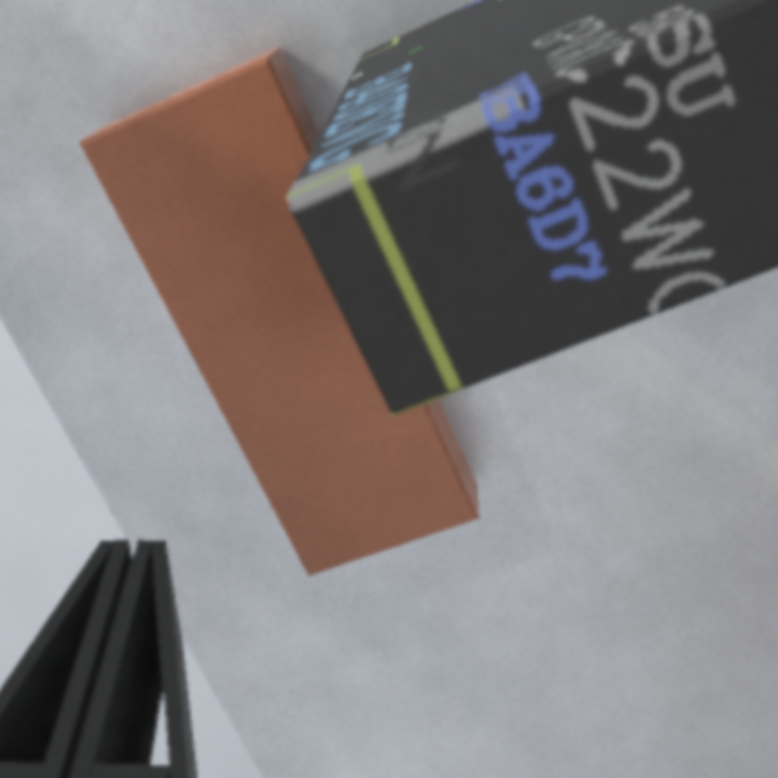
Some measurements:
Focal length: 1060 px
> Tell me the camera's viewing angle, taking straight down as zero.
25°
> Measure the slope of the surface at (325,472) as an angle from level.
0°
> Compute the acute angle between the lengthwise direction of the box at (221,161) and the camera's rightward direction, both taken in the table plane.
67°
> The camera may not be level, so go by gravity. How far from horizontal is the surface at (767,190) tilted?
0°
